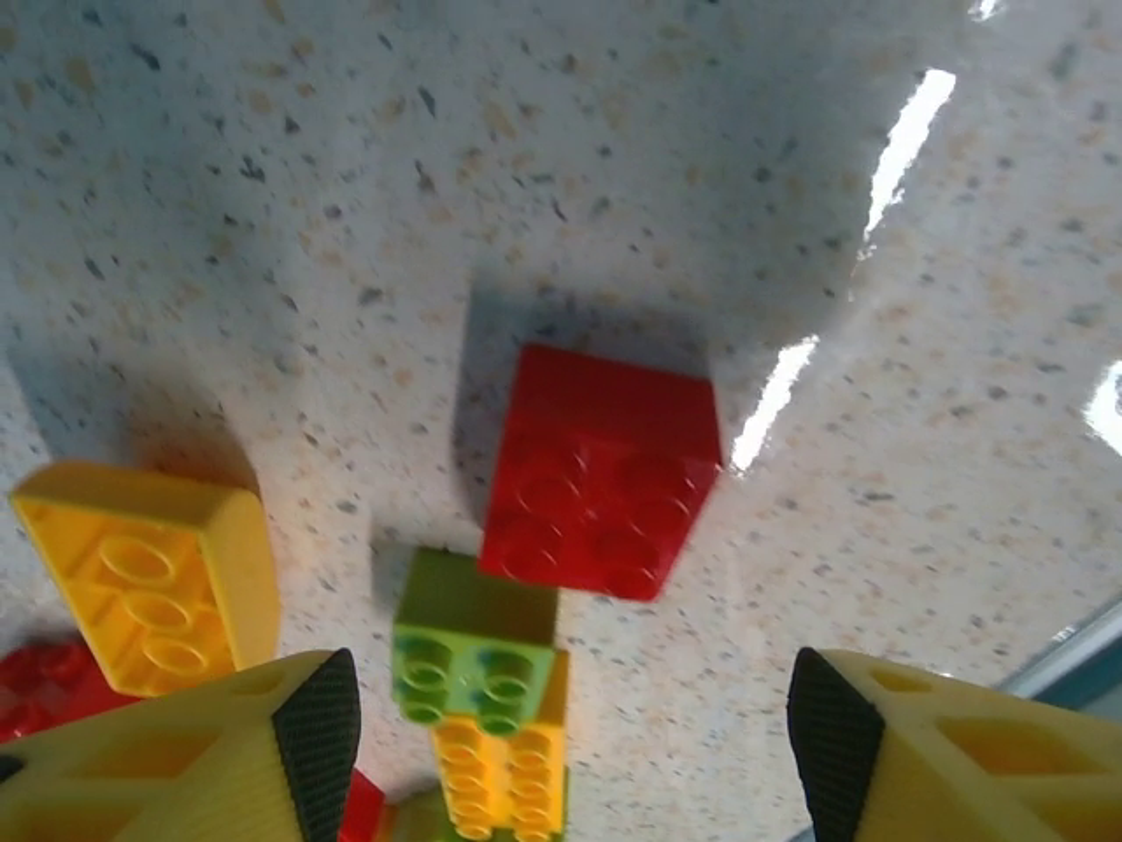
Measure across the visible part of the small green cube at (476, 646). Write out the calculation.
True size ≈ 3.1 cm
Edge pixels: (394, 630), (552, 662)
Size in pixels = √((552 − 394)² + (662 − 630)²) = 161 px
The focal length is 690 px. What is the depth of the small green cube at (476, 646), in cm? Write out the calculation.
Distance = focal length × true size ÷ size in pixels = 690 × 3.1 ÷ 161 = 13.3 cm
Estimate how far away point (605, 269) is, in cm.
9.8
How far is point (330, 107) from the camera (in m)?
0.09
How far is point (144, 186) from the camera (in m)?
0.10
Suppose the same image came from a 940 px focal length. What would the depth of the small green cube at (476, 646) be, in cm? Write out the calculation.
Distance = focal length × true size ÷ size in pixels = 940 × 3.1 ÷ 161 = 18.1 cm
